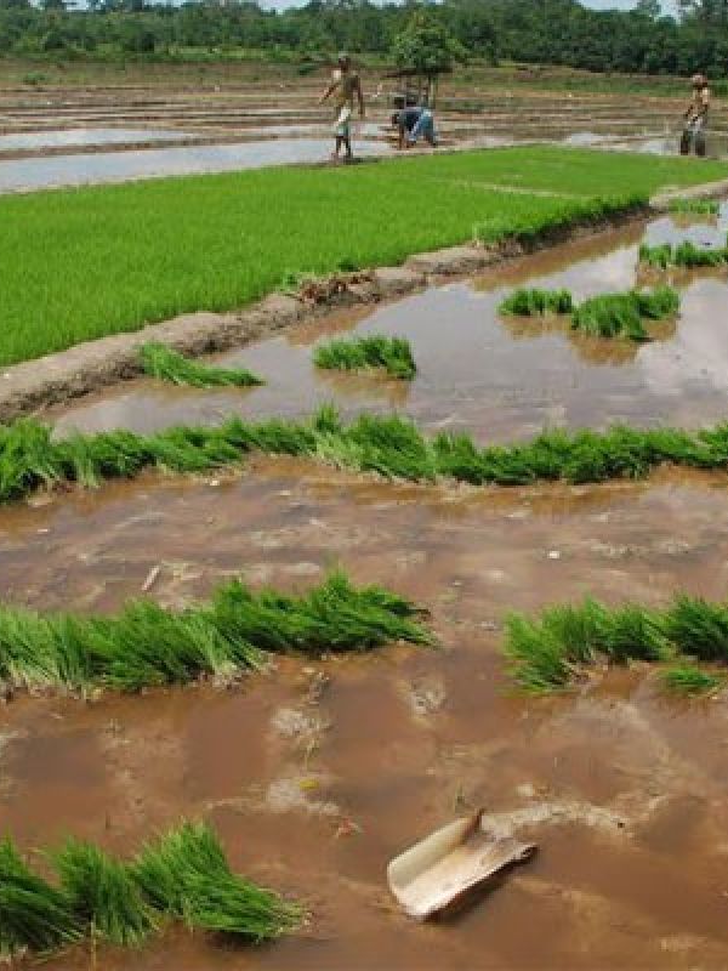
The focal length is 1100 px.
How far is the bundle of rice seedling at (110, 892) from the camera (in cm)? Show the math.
Endpoints: (71, 842), (134, 942)
Actual size ≈ 25.9 cm
Apparent size = sqrt((134 - 71)^2 + (942 - 842)^2) = 118 px
Depth = focal length * actual size / apparent size = 1100 * 25.9 / 118 = 241.4 cm
